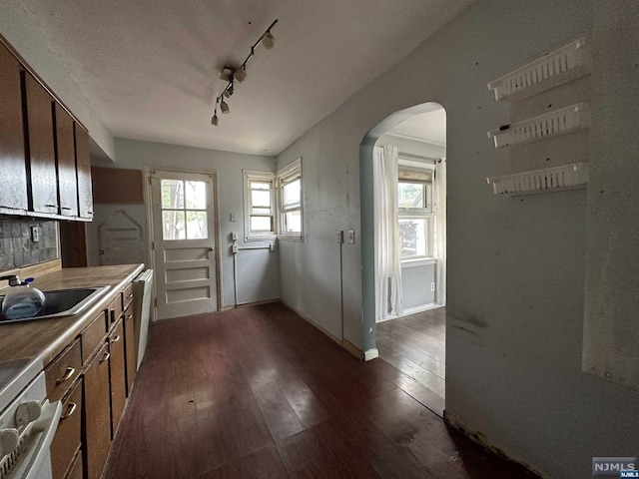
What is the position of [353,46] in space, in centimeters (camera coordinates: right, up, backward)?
(23, 126, -163)

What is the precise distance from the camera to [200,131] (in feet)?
9.75

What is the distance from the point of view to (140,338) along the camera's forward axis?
7.13 ft

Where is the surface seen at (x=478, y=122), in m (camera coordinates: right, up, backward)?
(0.85, 0.63, -1.33)

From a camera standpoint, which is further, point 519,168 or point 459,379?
point 459,379

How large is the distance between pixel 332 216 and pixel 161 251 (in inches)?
95.2

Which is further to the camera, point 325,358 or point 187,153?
point 187,153

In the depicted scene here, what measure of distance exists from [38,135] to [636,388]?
271 cm

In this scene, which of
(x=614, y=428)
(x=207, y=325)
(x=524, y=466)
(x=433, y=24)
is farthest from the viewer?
(x=207, y=325)

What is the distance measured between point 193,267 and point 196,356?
1471 mm

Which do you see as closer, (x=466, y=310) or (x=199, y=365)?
(x=466, y=310)

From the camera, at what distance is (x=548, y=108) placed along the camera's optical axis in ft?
3.52

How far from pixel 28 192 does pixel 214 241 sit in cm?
247

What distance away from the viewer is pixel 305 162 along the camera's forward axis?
3164 millimetres

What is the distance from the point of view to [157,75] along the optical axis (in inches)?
74.4

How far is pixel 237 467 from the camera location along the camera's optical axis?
1291 mm

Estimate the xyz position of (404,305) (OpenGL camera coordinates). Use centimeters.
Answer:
(117, -91, -344)

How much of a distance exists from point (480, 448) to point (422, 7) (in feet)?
7.95

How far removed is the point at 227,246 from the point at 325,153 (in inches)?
81.7

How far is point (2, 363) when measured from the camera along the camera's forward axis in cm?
65

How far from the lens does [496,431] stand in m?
1.32

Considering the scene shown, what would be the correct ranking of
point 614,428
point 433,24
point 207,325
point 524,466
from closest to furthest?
point 614,428 → point 524,466 → point 433,24 → point 207,325

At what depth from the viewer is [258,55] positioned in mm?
1710
